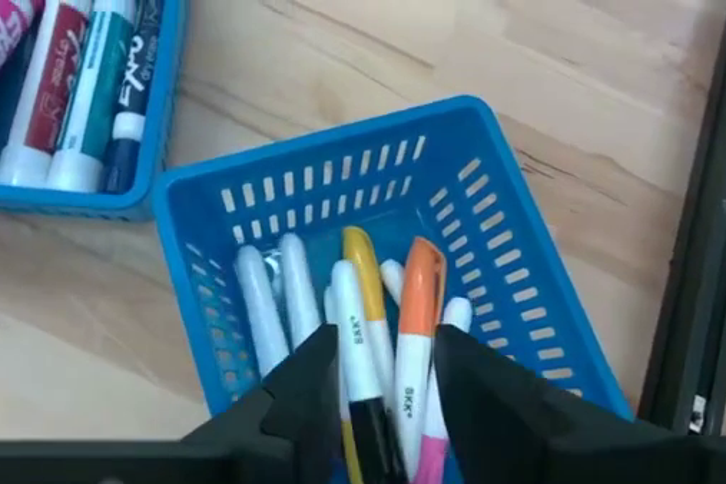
> Asked which side of the green marker seen at (x=75, y=176) the orange-capped marker seen at (x=424, y=267) is on, which answer would be a lie, right or left?
Left.
> Seen from the camera, in which direction would pushing the green marker seen at (x=75, y=176) sideways never bring it nearer to the orange-capped marker seen at (x=424, y=267): left or right?
Left.
